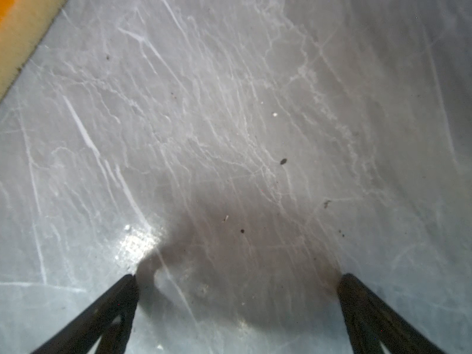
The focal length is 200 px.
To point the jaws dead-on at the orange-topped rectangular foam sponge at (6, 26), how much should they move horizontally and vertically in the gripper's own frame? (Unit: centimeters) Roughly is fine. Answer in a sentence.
It's 10 centimeters to the left and 10 centimeters up in the gripper's frame.

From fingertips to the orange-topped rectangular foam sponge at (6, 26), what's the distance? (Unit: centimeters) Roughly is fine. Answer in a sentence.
The orange-topped rectangular foam sponge at (6, 26) lies roughly 14 centimeters from the fingertips.

